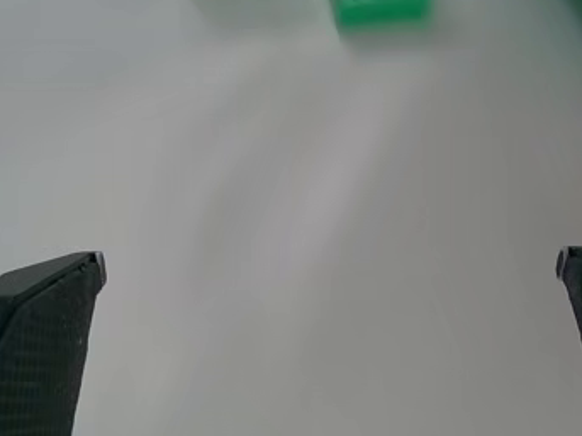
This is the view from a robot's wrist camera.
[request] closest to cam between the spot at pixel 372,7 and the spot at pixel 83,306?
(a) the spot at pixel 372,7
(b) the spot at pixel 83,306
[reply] (b)
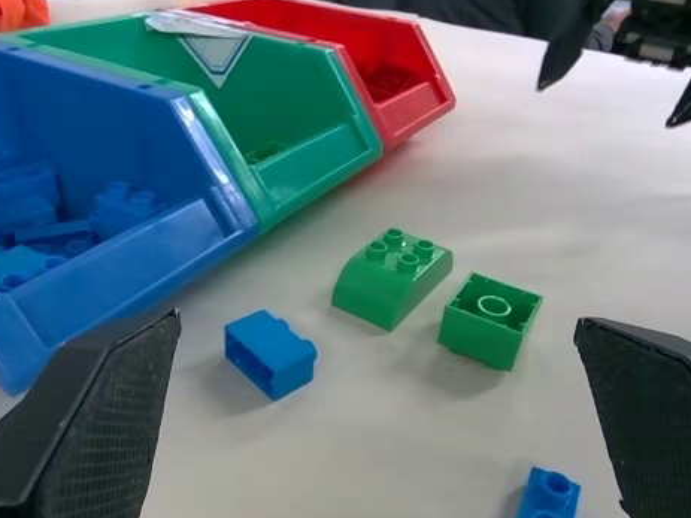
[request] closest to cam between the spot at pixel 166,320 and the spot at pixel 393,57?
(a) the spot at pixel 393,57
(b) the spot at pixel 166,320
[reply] (b)
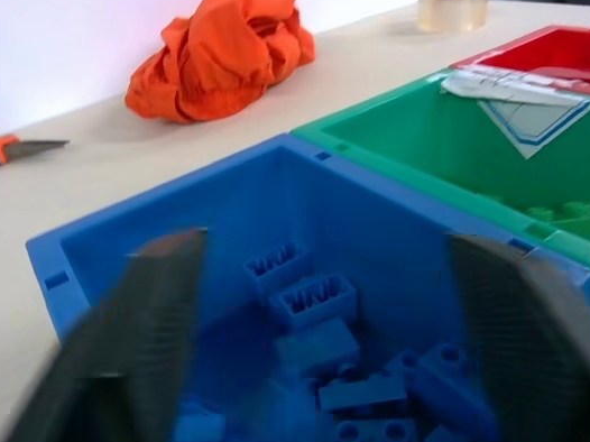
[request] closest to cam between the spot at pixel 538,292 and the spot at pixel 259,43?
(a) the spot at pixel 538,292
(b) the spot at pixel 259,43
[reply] (a)
